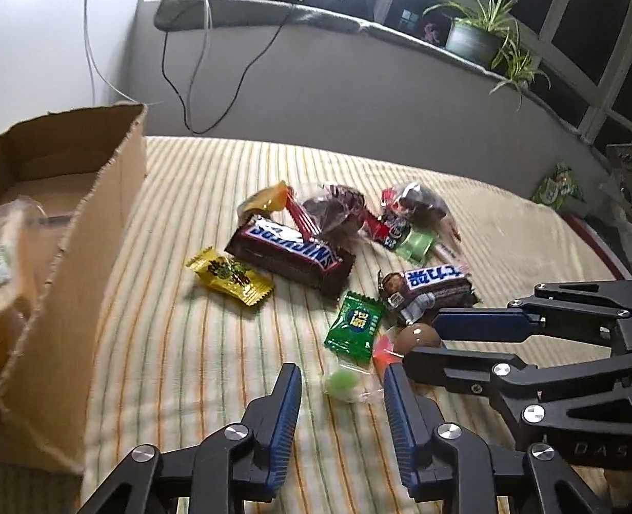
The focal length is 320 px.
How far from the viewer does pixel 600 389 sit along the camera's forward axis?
0.070m

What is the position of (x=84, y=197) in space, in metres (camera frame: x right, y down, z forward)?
(-0.186, -0.053, 0.200)

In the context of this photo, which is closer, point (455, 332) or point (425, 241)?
point (455, 332)

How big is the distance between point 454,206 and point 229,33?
0.536 metres

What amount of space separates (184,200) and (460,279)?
21.1 centimetres

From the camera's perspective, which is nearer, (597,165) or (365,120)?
(365,120)

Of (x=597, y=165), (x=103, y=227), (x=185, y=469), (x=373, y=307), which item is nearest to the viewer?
(x=185, y=469)

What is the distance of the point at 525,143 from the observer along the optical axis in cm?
73.3

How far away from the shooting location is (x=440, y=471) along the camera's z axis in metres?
0.060

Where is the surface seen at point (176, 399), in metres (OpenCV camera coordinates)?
(-0.061, 0.059, 0.116)

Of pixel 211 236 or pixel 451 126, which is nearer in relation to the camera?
pixel 211 236

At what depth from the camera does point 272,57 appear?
0.547 metres

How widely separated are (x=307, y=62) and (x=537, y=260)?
55.7 cm

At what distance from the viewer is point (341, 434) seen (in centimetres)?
12.1

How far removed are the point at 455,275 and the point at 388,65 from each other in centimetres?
57.9

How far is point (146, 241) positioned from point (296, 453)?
0.157 meters

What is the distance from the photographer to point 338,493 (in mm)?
100

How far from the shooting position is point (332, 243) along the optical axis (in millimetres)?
217

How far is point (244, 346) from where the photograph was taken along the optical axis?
0.480 ft

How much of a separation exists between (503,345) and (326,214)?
151mm

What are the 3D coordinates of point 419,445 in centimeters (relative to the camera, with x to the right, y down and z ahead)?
(2.6, 4.8, 6.7)

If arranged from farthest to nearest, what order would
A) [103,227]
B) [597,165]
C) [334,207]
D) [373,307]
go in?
[597,165] → [334,207] → [373,307] → [103,227]

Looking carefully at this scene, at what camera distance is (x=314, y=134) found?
67.9 centimetres
